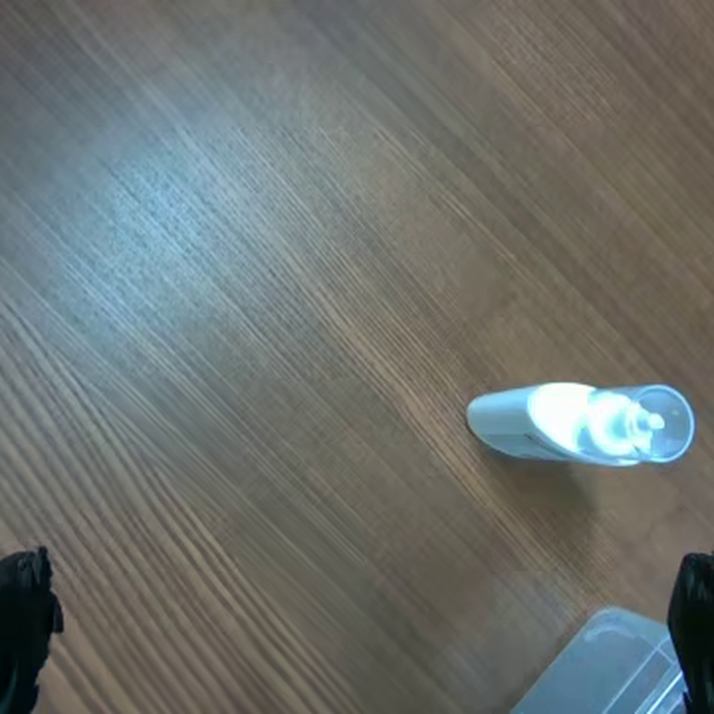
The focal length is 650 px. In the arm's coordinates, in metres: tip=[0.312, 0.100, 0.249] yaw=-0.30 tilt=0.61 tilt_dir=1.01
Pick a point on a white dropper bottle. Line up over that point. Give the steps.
White dropper bottle: at (560, 419)
Going straight down, the gripper lands at: (278, 481)
Gap right in the picture ≈ 0.117 m
Gap up in the picture ≈ 0.032 m
Picture right, in the arm's axes = (cos(yaw), sin(yaw)) = (cos(-0.30), sin(-0.30)) = (0.955, -0.296)
Picture up, in the arm's axes = (-sin(yaw), cos(yaw)) = (0.296, 0.955)
Move = gap right × picture right + gap up × picture up = 0.117 × (0.955, -0.296) + 0.032 × (0.296, 0.955) = (0.121, -0.004) m
Target = tip + move = (0.312, 0.100) + (0.121, -0.004) = (0.433, 0.096) m
Length of the move = √(0.121² + (-0.004)²) = 0.121 m
Lined up before moving (within 0.02 m)? 0.121 ≥ 0.02, so no
